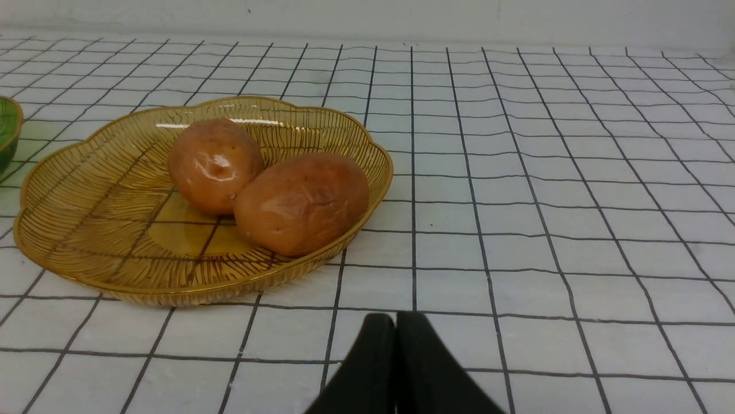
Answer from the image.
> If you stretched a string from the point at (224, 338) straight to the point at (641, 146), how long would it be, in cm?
approx. 41.0 cm
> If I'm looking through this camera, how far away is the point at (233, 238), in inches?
approx. 14.6 in
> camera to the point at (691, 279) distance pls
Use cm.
approx. 34.5 cm
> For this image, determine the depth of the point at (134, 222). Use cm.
approx. 38.3 cm
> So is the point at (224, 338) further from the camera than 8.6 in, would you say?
yep
